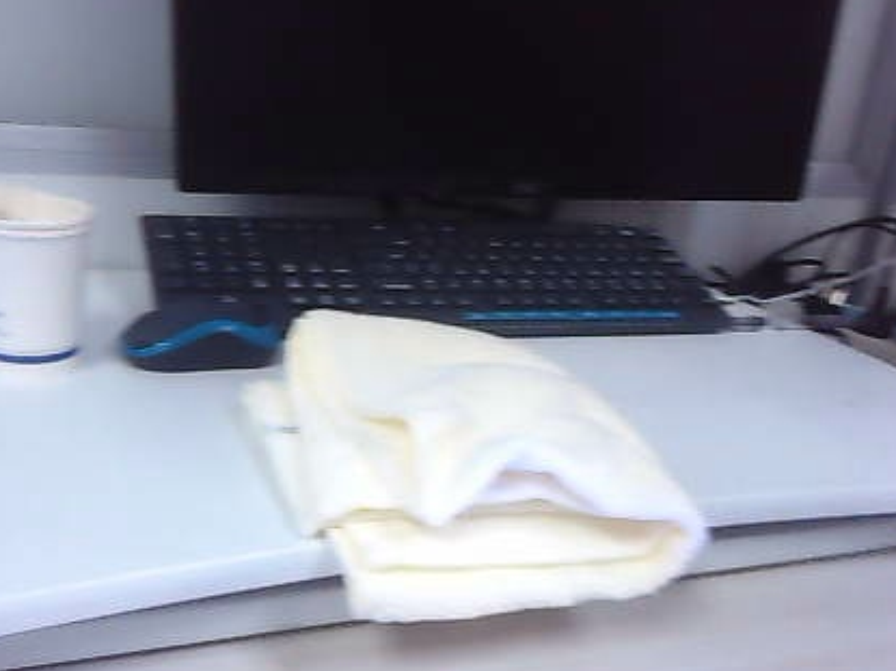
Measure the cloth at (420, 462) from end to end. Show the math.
Physical span ≈ 17.9 cm
Edge pixels: (273, 469), (653, 452)
Span in the image = sqrt((653 - 273)^2 + (469 - 452)^2) = 380 px
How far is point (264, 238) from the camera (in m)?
0.722
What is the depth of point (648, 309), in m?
0.745
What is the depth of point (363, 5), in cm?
67.9
